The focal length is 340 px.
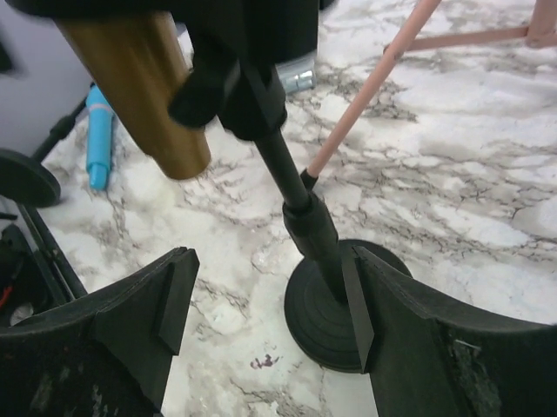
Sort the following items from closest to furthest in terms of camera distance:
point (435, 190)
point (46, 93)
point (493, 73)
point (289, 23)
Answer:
1. point (289, 23)
2. point (435, 190)
3. point (493, 73)
4. point (46, 93)

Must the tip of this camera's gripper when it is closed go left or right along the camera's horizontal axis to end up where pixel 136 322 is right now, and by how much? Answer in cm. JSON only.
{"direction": "left", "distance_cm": 3.3}

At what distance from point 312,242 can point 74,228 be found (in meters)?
0.418

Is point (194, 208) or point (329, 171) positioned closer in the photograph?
point (329, 171)

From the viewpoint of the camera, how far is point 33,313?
0.397 metres

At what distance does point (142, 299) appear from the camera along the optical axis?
0.094 metres

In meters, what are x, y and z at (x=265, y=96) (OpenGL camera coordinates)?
(-0.005, 0.038, -0.112)

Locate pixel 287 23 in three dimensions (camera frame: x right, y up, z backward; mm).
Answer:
(2, 46, -82)

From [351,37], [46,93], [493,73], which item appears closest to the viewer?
[493,73]

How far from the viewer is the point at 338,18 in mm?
531

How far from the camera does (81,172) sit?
540 millimetres

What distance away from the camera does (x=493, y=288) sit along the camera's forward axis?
10.08 inches

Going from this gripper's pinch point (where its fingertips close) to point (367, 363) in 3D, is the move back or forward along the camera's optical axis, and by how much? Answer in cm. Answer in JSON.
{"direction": "back", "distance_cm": 3.6}

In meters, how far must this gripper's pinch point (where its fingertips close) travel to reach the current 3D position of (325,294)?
0.155

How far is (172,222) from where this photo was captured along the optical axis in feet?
1.341

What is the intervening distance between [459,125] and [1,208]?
68.1cm

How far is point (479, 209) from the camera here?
0.293 meters

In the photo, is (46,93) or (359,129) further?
(46,93)

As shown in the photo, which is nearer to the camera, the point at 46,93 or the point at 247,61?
the point at 247,61

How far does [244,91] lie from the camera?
10.8 centimetres

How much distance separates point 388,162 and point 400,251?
0.101 meters

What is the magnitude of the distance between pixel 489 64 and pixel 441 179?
0.167 m

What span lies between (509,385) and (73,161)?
65.3 cm

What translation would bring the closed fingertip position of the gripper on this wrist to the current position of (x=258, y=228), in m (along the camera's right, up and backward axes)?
(-0.018, 0.001, -0.212)

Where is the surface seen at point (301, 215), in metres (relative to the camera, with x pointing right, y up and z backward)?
(0.010, -0.002, -0.170)

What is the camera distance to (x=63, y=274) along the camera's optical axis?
1.405 feet

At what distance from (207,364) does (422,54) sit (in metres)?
0.428
